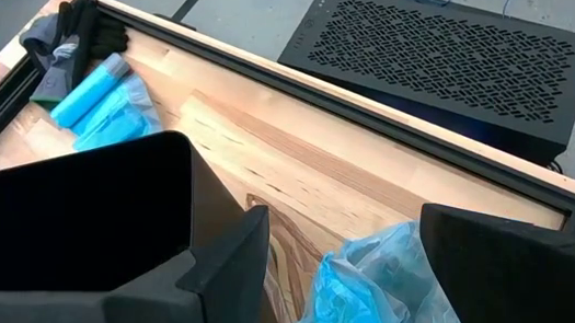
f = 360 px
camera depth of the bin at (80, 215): 33.7 cm
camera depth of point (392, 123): 44.7 cm
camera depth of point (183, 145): 26.5 cm
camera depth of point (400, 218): 41.3 cm
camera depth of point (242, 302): 7.8 cm
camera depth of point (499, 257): 7.0 cm
